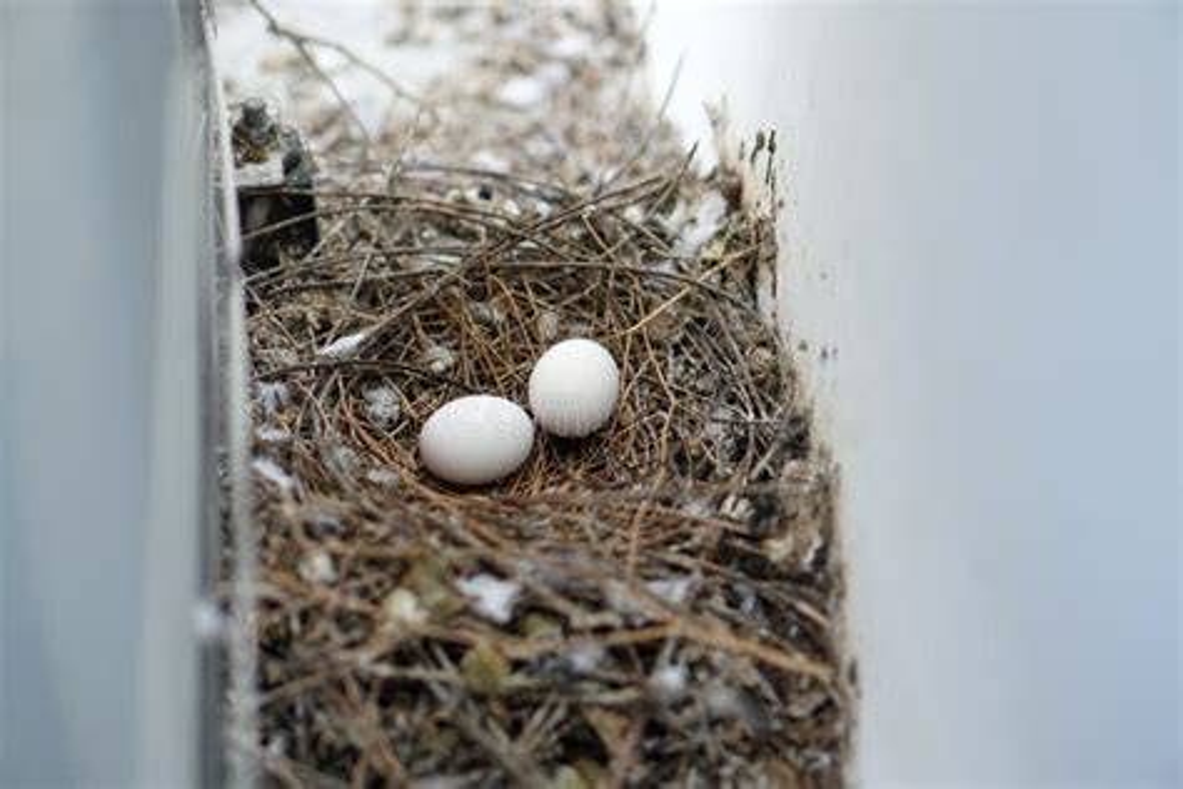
how wide would u say the white egg at pixel column 475, row 440 is
A rough figure will do. 3cm
